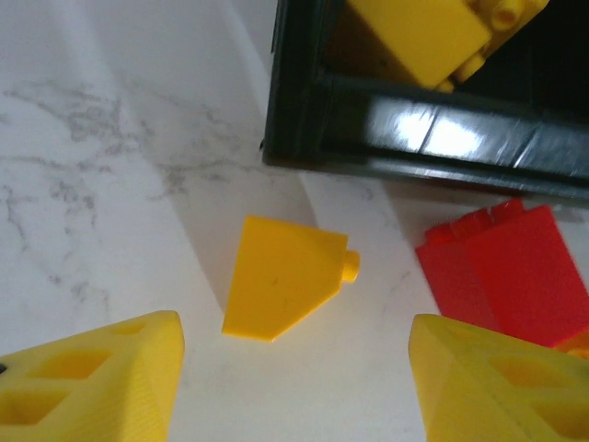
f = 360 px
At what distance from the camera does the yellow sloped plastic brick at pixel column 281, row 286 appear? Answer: 3.7 inches or so.
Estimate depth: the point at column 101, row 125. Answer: 4.9 inches from the camera.
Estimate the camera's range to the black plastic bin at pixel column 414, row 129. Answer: Estimated at 3.9 inches.
